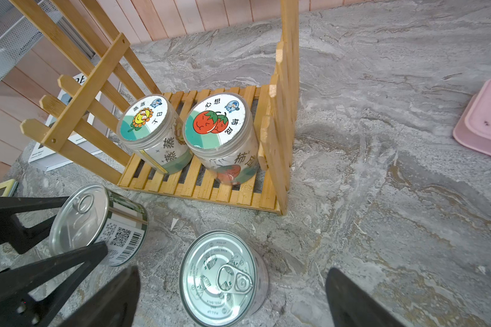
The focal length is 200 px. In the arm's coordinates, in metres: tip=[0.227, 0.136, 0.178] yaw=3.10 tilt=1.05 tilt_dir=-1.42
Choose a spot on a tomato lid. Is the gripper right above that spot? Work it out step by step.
Tomato lid: at (216, 119)
Going straight down, the gripper lands at: (278, 289)
Gap right in the picture ≈ -0.039 m
Gap up in the picture ≈ 0.158 m
Picture right, in the arm's axes = (cos(yaw), sin(yaw)) = (cos(3.10), sin(3.10)) = (-0.999, 0.042)
Picture up, in the arm's axes = (-sin(yaw), cos(yaw)) = (-0.042, -0.999)
Move = gap right * picture right + gap up * picture up = -0.039 * (-0.999, 0.042) + 0.158 * (-0.042, -0.999) = (0.032, -0.159) m
Target = tip + move = (0.227, 0.136) + (0.032, -0.159) = (0.259, -0.023) m
Distance to move = sqrt(0.032^2 + (-0.159)^2) = 0.162 m
Lined up (within 0.02 m)? 0.162 >= 0.02, so no
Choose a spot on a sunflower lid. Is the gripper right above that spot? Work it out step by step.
Sunflower lid: at (143, 118)
Going straight down, the gripper lands at: (278, 289)
Gap right in the picture ≈ -0.147 m
Gap up in the picture ≈ 0.188 m
Picture right, in the arm's axes = (cos(yaw), sin(yaw)) = (cos(3.10), sin(3.10)) = (-0.999, 0.042)
Picture up, in the arm's axes = (-sin(yaw), cos(yaw)) = (-0.042, -0.999)
Move = gap right * picture right + gap up * picture up = -0.147 * (-0.999, 0.042) + 0.188 * (-0.042, -0.999) = (0.139, -0.194) m
Target = tip + move = (0.227, 0.136) + (0.139, -0.194) = (0.366, -0.058) m
Distance to move = sqrt(0.139^2 + (-0.194)^2) = 0.239 m
Lined up (within 0.02 m)? 0.239 >= 0.02, so no
